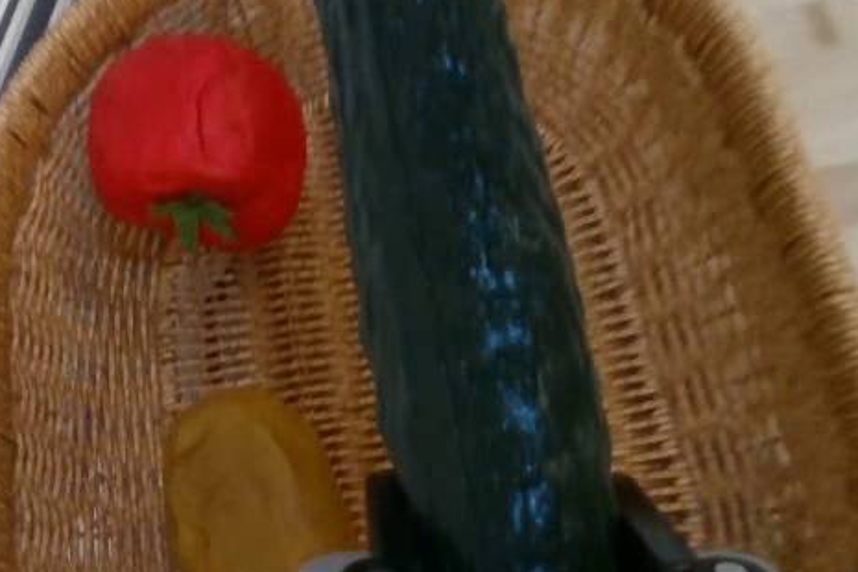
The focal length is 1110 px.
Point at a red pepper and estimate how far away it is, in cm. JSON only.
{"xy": [194, 139], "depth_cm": 36.2}
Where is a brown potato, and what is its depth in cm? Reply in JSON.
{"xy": [244, 493], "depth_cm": 31.9}
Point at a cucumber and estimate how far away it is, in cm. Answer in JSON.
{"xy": [465, 290], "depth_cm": 15.5}
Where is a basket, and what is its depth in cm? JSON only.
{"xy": [4, 381], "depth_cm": 35.9}
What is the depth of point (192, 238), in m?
0.396
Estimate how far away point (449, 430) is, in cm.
15.2
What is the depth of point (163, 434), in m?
0.392
